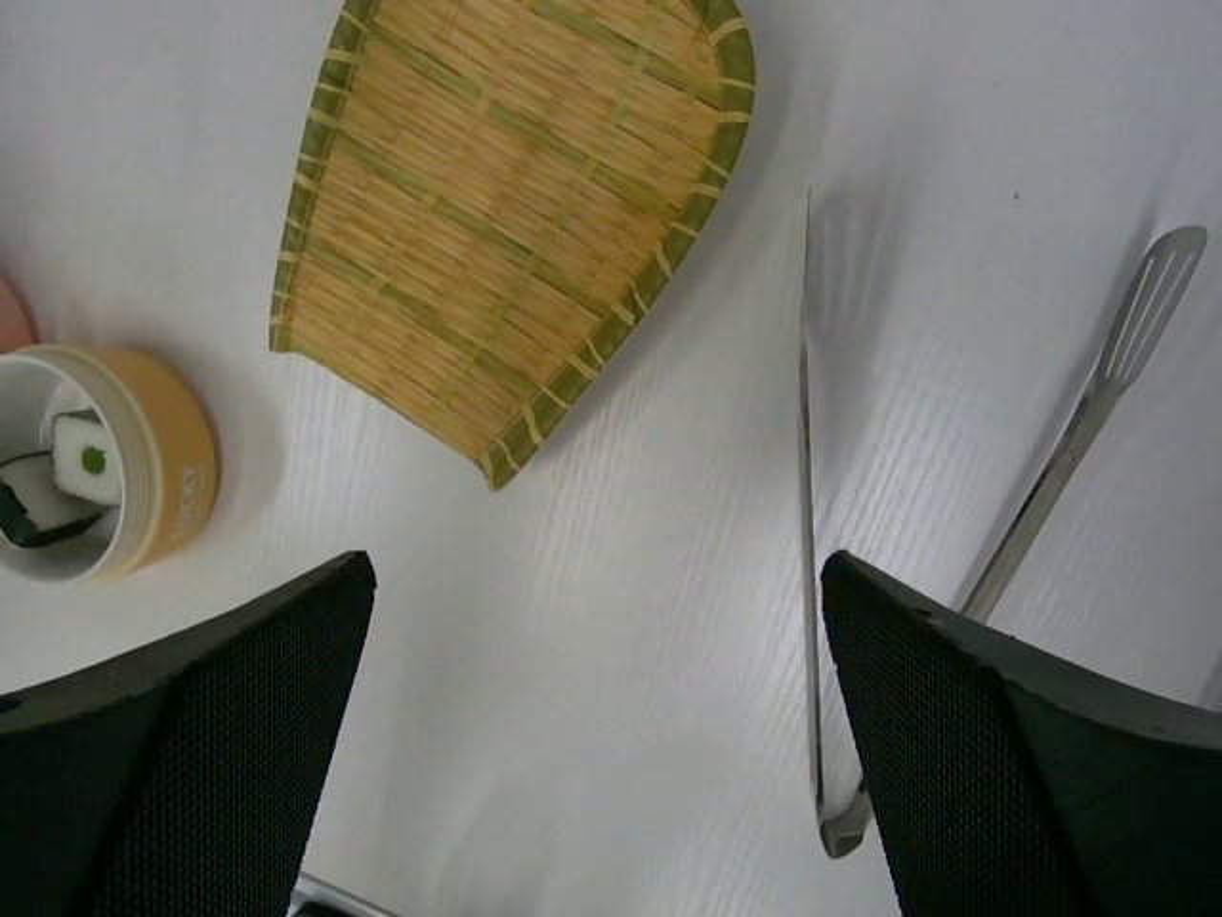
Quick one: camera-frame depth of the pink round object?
38.3cm
